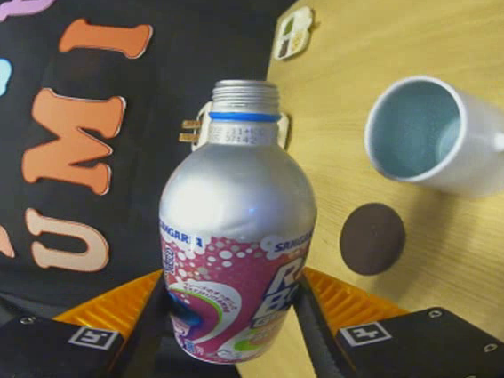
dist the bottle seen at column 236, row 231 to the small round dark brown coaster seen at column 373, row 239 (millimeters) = 242
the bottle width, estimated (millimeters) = 58
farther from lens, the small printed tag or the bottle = small printed tag
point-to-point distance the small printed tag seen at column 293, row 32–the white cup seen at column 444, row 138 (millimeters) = 413
